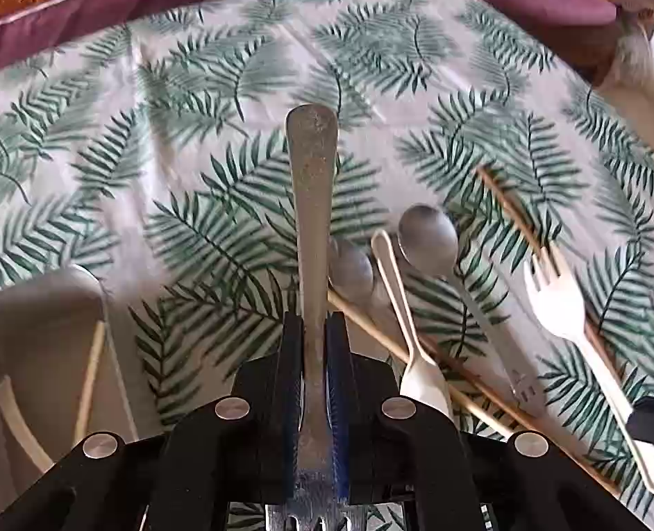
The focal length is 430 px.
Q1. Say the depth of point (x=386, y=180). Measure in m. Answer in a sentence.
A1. The range from the camera to point (x=386, y=180) is 0.326 m.

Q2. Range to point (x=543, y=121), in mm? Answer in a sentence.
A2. Relative to the camera, point (x=543, y=121) sits at a depth of 376 mm.

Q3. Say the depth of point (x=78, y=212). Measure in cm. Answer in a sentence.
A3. Point (x=78, y=212) lies at roughly 29.8 cm from the camera.

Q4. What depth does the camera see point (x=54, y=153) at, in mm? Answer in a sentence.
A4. Seen from the camera, point (x=54, y=153) lies at a depth of 331 mm.

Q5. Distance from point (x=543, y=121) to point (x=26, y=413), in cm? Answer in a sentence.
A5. The real-world distance between point (x=26, y=413) and point (x=543, y=121) is approximately 50.5 cm.

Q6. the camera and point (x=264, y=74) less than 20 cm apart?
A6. No

